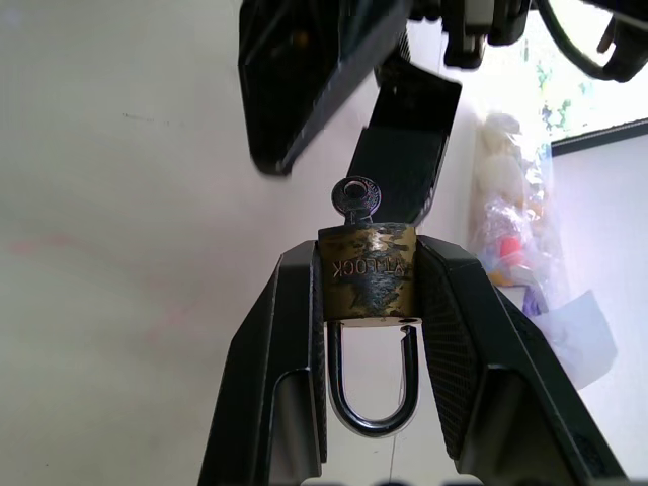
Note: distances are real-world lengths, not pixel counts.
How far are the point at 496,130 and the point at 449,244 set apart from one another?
506mm

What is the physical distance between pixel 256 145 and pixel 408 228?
0.131 ft

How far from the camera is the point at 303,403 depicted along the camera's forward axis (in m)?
0.061

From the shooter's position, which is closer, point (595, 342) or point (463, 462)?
point (463, 462)

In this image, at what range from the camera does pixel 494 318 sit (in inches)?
2.55

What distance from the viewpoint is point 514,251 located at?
0.416 metres

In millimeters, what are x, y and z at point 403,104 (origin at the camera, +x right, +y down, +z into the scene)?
(29, -47, 134)

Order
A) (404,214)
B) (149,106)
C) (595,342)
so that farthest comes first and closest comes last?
(595,342) > (149,106) > (404,214)

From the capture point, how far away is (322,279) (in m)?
0.092

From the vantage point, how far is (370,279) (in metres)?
0.088

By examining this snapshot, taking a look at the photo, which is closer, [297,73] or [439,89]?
[297,73]

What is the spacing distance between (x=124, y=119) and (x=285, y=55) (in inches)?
4.07

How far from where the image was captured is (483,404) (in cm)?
6.1

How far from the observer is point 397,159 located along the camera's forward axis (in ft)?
0.413

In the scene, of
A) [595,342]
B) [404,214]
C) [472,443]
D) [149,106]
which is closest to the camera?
[472,443]

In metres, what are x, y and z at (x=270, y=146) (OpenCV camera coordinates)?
(-0.011, -0.022, 0.090)

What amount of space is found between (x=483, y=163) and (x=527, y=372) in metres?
0.490

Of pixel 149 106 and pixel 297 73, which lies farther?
pixel 149 106

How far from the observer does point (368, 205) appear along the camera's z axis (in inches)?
3.98

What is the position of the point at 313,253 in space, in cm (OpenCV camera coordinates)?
(-0.1, 0.2, 8.9)

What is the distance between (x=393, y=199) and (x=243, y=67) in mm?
56

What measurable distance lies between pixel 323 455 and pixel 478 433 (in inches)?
1.08

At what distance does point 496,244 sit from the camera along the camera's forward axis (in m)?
0.423
